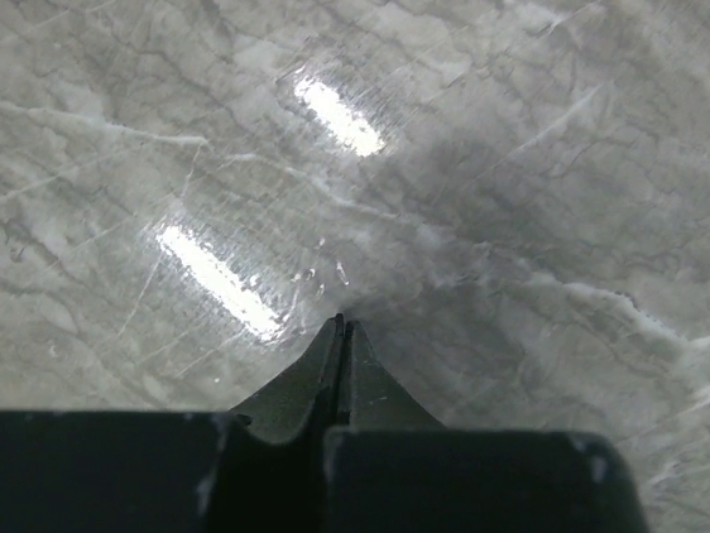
what is distance between the spot at (52, 166) and the spot at (300, 54)
(in meters)
0.08 metres.
I wonder if the spot at (532, 489) is further away from the camera than the spot at (52, 166). Return a boolean.
False
At what distance from the camera does the spot at (82, 167) appear? (in meters)
0.15 metres.
how about the spot at (459, 363), is it farther than 0.06 metres from the camera
Return a boolean.
True
Where along the depth axis is the spot at (643, 305), counting from the camera? (in meters)
0.14 metres.
Depth of the spot at (413, 281) from the viewer? (in meters)
0.15 metres.
What's the distance to the spot at (300, 54) from the camera position? (in meters)
0.14 metres.
Tell me how far it is between the spot at (413, 281) and the spot at (459, 363). (in meters)
0.03 metres.
